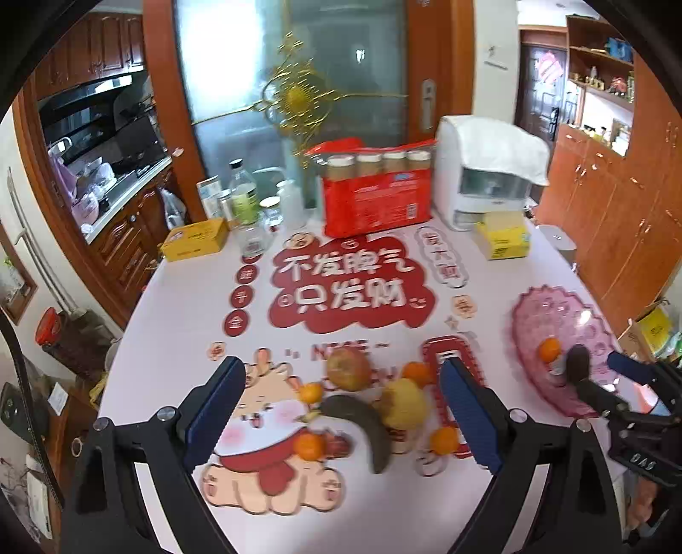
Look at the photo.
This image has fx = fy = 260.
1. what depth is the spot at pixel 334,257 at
23.2 in
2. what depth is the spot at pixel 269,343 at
17.3 in
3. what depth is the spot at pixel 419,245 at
23.8 in
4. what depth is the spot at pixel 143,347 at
17.1 in
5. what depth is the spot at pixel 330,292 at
20.3 in
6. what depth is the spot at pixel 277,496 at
10.4 in
